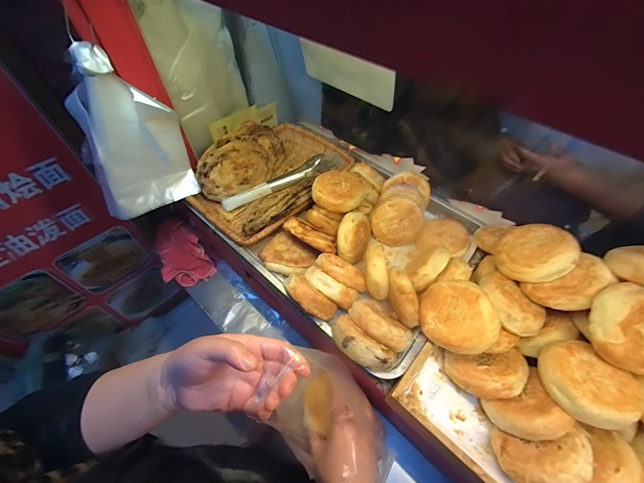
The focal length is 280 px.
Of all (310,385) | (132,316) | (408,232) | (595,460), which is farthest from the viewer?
(132,316)

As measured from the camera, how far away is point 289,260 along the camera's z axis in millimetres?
523

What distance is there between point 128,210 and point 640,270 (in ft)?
2.540

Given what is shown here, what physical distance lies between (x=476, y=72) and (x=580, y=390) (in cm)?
56.7

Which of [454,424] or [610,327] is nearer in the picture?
[610,327]

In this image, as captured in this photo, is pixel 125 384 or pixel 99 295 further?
pixel 99 295

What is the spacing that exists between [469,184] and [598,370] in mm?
393

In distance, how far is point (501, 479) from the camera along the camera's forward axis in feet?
1.137

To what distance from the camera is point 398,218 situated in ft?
1.839

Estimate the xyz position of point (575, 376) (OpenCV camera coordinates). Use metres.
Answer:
(0.302, 0.161, 0.328)

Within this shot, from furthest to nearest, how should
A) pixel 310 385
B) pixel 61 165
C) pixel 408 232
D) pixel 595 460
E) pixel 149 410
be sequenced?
pixel 61 165 > pixel 408 232 > pixel 310 385 > pixel 595 460 > pixel 149 410

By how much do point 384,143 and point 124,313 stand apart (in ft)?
4.632

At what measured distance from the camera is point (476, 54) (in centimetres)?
53.7

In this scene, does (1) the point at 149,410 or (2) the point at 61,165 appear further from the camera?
(2) the point at 61,165

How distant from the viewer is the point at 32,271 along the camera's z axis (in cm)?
95.0

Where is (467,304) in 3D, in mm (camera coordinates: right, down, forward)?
(202, 87, 382)

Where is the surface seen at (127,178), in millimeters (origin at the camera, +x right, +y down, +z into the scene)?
(-352, -114, 497)

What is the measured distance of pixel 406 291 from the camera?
1.365 feet

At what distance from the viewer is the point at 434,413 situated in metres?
0.397

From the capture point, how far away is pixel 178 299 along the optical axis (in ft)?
5.060

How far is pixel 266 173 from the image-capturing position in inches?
26.29

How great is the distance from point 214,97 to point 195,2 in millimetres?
161

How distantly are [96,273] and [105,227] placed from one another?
0.732 feet
